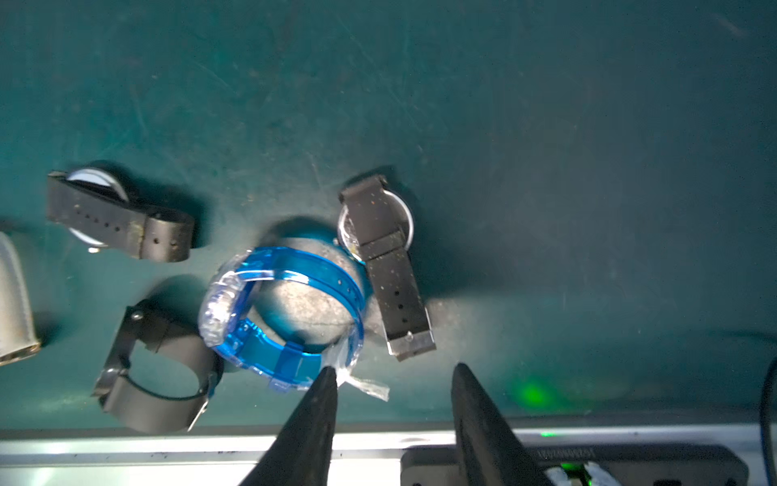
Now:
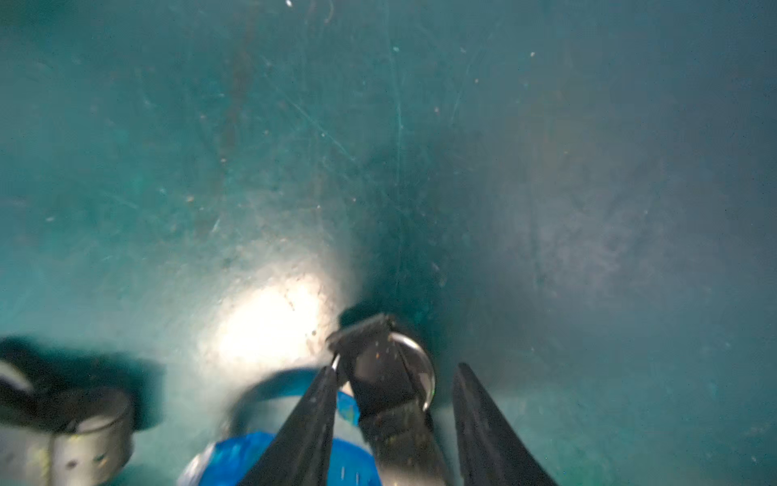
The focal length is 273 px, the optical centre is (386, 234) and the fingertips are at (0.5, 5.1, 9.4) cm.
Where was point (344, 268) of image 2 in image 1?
[355, 142]
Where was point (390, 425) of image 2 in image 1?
[380, 248]
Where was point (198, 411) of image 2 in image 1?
[238, 237]
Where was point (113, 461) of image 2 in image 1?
[180, 251]
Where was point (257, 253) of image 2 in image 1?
[295, 122]
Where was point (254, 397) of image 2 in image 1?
[279, 233]
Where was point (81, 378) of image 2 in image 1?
[158, 200]
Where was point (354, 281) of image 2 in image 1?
[361, 153]
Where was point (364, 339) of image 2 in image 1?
[363, 190]
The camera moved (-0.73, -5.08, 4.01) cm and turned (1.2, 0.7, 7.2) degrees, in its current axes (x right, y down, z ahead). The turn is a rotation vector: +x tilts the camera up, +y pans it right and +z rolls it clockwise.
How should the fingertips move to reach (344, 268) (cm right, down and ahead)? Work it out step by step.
In image 1: (355, 142)
Lens distortion: small, but non-square pixels can throw off triangulation
Depth by eye ≈ 10.1 cm
Right of the camera = (x - centre x) × depth / focal length = (344 - 386) × 10.1 / 273 = -1.6 cm
Down from the camera = (y - centre y) × depth / focal length = (268 - 234) × 10.1 / 273 = 1.3 cm
Offset = (right, down, depth) - fingertips = (-1.6, 1.3, 10.1) - (0.5, 5.1, 9.4) = (-2.1, -3.8, 0.7) cm
Is that point where the fingertips would close? no
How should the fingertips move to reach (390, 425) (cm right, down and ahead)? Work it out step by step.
In image 1: (380, 248)
Lens distortion: small
Corrected for the turn = (380, 248) rotated by (-1.2, -0.7, -7.2) degrees = (379, 255)
Shift in y = 255 - 425 = -170 px
Pixels from centre = 255 - 234 = 21 px
Depth = (focal length × move down - pixels from centre × move ahead) / shift = (273 × (-5.08) - 21 × 4.01) / (-170) = (-1386.84 - 84.21) / (-170) = -1471.05 / (-170) = 8.7 cm
Right of the camera ≈ 0.1 cm
Down from the camera ≈ 5.7 cm
Offset = (right, down, depth) - fingertips = (0.1, 5.7, 8.7) - (0.5, 5.1, 9.4) = (-0.4, 0.6, -0.7) cm
Is that point where the fingertips would close? yes
